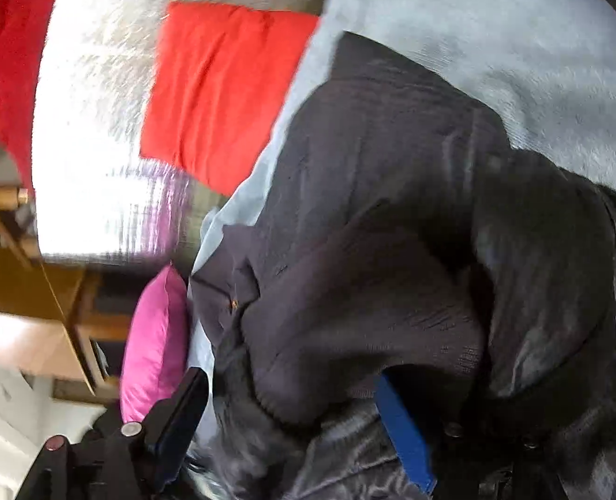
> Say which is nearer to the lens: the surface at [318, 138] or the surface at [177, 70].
the surface at [318, 138]
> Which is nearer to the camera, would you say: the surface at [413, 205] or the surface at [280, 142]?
the surface at [413, 205]
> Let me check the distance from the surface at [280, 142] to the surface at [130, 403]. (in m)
0.510 m
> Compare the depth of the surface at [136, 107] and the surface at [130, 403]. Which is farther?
the surface at [136, 107]
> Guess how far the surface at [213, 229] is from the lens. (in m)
0.420 m
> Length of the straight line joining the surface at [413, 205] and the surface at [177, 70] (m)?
0.565 m
